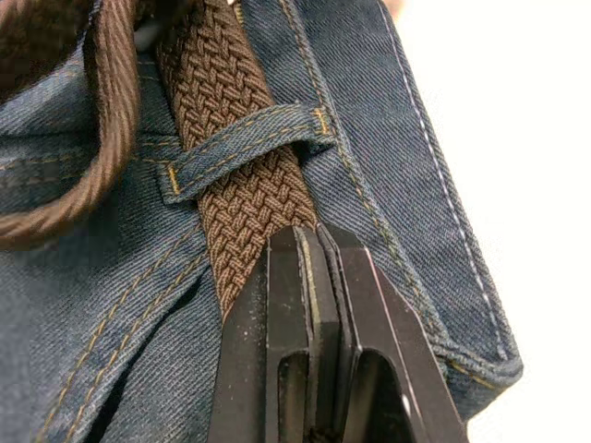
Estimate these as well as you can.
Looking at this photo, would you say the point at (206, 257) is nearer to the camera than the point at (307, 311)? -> Nope
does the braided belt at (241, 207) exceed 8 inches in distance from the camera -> Nope
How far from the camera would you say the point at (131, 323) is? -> 3.4 inches
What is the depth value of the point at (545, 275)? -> 4.7 inches
